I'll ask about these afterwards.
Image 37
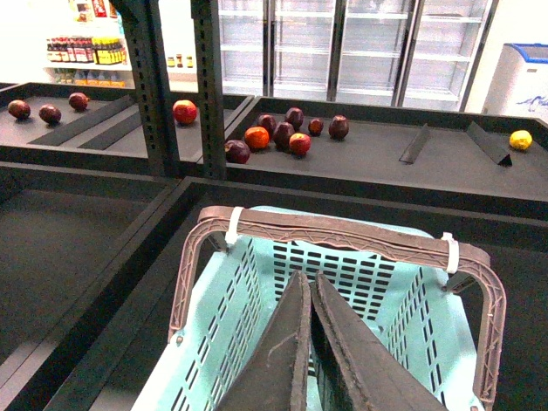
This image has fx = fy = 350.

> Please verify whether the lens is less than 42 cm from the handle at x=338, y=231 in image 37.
Yes.
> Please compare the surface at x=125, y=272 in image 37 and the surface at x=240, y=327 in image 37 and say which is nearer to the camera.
The surface at x=240, y=327 in image 37.
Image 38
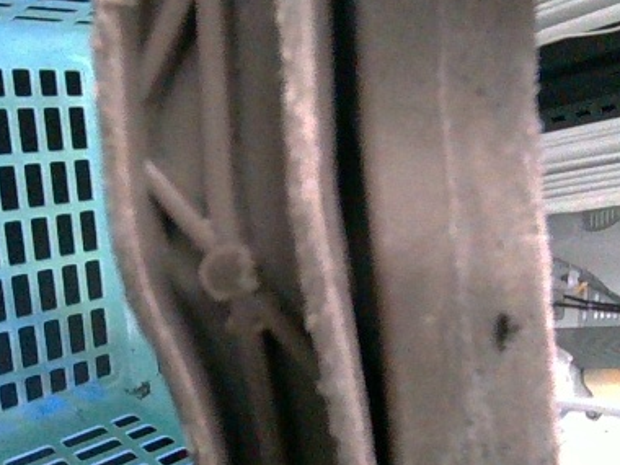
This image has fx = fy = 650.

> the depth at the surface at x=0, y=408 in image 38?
30.6 cm.
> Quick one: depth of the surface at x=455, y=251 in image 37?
28.7 cm.
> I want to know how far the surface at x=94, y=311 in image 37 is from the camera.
52.8 cm.
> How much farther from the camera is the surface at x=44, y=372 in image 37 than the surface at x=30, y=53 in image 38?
13.6 cm.
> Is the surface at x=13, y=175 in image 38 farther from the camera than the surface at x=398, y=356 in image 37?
No.
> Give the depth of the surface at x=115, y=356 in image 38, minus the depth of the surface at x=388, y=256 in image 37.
5.3 cm.
